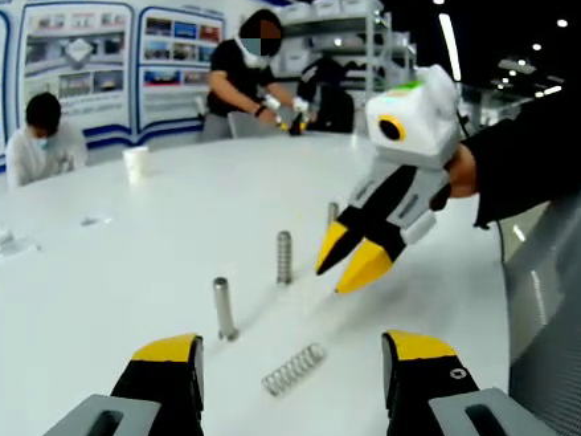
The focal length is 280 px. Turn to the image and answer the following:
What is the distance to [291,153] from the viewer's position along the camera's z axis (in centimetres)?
103.5

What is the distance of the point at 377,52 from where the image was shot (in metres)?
2.504

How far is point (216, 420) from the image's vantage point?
5.70 inches

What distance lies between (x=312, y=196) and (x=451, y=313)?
0.367 metres

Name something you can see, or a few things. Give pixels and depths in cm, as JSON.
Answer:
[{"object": "white table", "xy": [57, 304], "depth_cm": 21.6}, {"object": "bare pin", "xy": [224, 306], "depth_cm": 20.0}]

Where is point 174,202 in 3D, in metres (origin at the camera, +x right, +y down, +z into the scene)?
(-0.226, -0.029, 0.512)

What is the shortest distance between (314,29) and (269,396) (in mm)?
3203

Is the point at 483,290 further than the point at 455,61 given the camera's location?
No

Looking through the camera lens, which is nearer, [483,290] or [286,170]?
[483,290]

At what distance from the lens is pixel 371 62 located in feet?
6.560

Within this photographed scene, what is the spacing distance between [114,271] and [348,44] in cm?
368.2

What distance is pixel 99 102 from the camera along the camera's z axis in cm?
166.0

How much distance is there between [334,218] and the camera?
356 mm

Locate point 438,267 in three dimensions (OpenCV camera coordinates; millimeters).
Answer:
(191, 65, 322)

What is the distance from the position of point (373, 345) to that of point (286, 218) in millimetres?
280

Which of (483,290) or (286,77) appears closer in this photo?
(483,290)

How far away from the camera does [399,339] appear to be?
97 mm

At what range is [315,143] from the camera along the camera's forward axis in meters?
1.280
